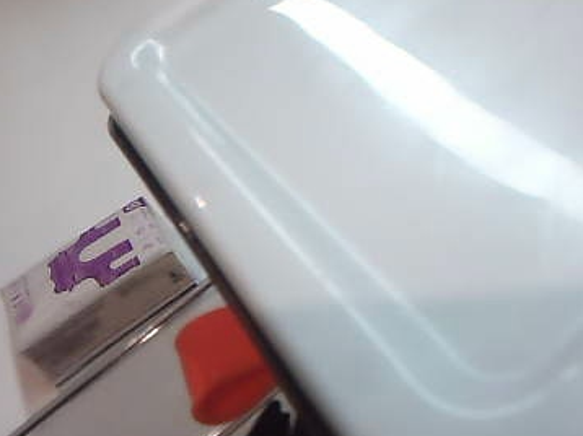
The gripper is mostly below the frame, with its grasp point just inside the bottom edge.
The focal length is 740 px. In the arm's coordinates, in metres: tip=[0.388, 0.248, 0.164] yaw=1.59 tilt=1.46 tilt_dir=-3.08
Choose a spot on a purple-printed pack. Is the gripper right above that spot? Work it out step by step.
Purple-printed pack: at (93, 287)
Going straight down, the gripper lands at: (295, 433)
Gap right in the image ≈ -0.152 m
Gap up in the image ≈ 0.154 m
Image right, in the arm's axes = (cos(yaw), sin(yaw)) = (cos(1.59), sin(1.59)) = (-0.019, 1.000)
Image up, in the arm's axes = (-sin(yaw), cos(yaw)) = (-1.000, -0.019)
Move = gap right × image right + gap up × image up = -0.152 × (-0.019, 1.000) + 0.154 × (-1.000, -0.019) = (-0.151, -0.155) m
Goal = tip + move = (0.388, 0.248) + (-0.151, -0.155) = (0.237, 0.093) m
Distance to move = √((-0.151)² + (-0.155)²) = 0.216 m
Lined up (within 0.02 m)? 0.216 ≥ 0.02, so no
